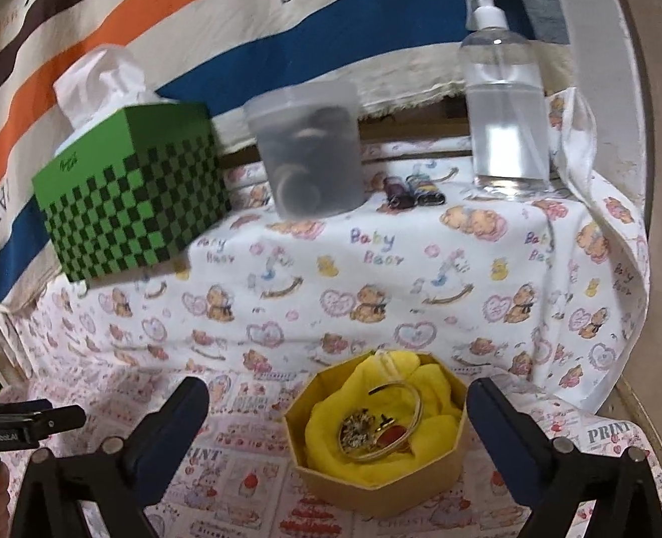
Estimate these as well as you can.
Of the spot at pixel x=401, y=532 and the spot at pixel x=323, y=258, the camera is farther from the spot at pixel x=323, y=258.
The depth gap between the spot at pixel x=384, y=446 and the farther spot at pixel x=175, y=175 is 6.4 centimeters.
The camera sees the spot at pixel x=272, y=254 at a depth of 23.6 centimeters.
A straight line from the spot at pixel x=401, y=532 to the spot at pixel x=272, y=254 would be 21.5 centimeters long.
